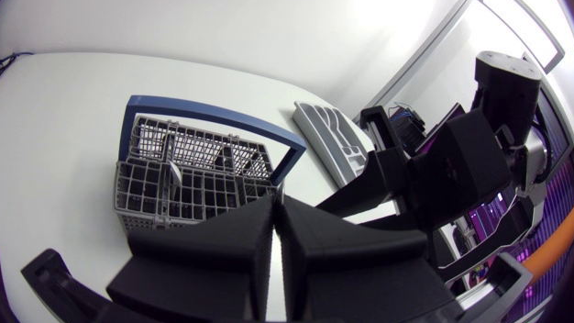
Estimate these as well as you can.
Comparing how far the spot at pixel [416, 150] and the spot at pixel [393, 46] are from the camera, the nearer is the spot at pixel [393, 46].
As the crow flies, the spot at pixel [165, 242] to the spot at pixel [393, 46] is 1368 mm.
From where the picture was taken, the spot at pixel [165, 242] is about 37 mm away.
Comparing how far the spot at pixel [413, 207] and the spot at pixel [356, 163] are from the camera, the nearer is the spot at pixel [413, 207].
A string stretched from the spot at pixel [281, 87] to the spot at pixel [356, 163] would measure 434 mm.
The range from the camera to the spot at pixel [378, 24] is 802 mm.
